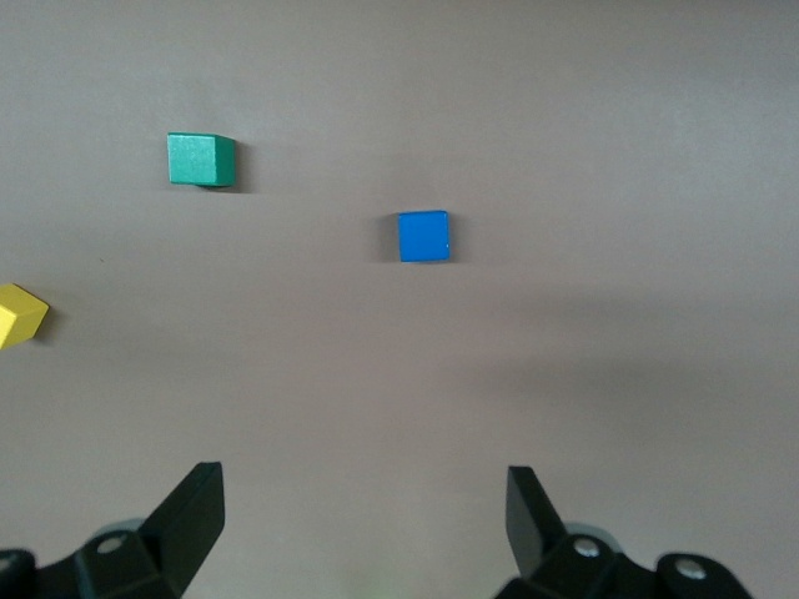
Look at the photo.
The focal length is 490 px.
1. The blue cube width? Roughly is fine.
2 inches
